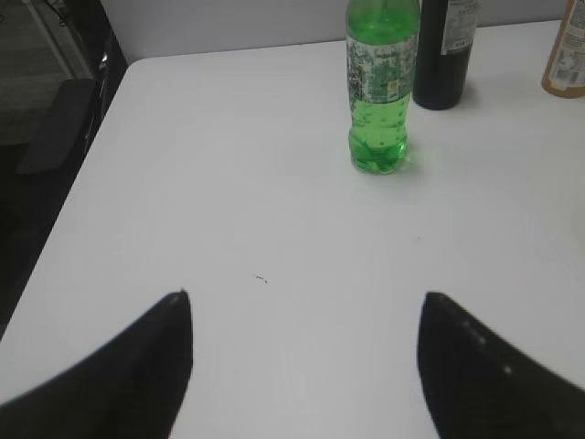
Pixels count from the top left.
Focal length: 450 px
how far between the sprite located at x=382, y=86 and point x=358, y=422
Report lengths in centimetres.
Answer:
26.6
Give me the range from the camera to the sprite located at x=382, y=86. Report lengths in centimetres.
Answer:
38.5
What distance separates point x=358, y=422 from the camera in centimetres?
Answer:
32.3
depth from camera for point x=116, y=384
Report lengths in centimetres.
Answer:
7.8
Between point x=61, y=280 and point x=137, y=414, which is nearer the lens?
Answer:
point x=137, y=414
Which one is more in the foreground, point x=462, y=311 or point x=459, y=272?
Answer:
point x=462, y=311
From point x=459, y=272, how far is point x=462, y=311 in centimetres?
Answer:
31.1
